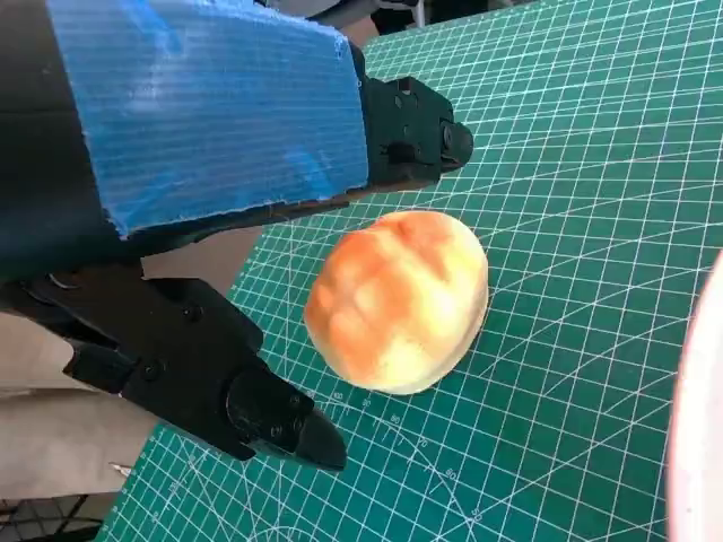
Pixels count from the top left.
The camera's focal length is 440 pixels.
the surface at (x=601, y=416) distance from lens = 149 millimeters.
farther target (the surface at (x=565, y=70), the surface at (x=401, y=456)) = The surface at (x=565, y=70).
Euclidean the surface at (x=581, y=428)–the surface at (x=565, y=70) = 186 millimeters.
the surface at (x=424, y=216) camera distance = 171 millimeters.
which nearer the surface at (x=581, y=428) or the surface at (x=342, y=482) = The surface at (x=581, y=428).
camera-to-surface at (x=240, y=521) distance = 197 millimeters.
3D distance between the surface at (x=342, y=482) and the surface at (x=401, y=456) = 28 millimeters.
